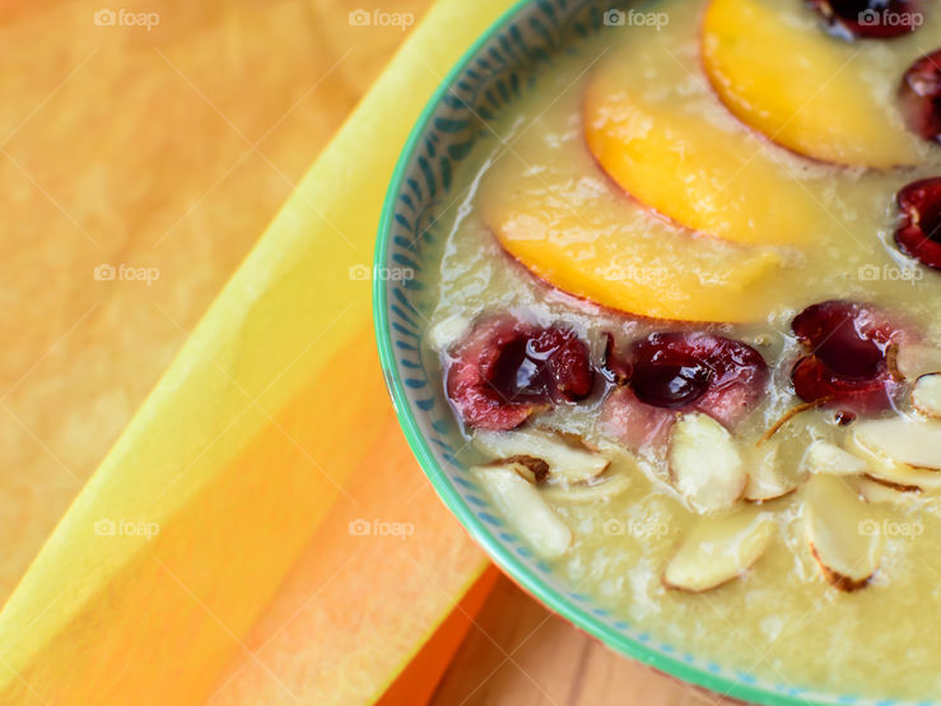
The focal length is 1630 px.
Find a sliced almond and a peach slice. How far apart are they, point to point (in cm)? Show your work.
Sliced almond: pixel (545, 451), depth ≈ 24.8 cm
Peach slice: pixel (620, 250), depth ≈ 26.7 cm
Difference across the image ≈ 3.3 cm
Depth difference = 26.7 − 24.8 = 1.9 cm
Straight-line distance = √(difference across the image² + depth difference²) = √(3.3² + 1.9²) = 3.8 cm
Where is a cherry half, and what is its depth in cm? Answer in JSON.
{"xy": [516, 372], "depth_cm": 25.8}
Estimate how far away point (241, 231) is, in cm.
32.7
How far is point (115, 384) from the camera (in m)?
0.31
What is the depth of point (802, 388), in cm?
25.0
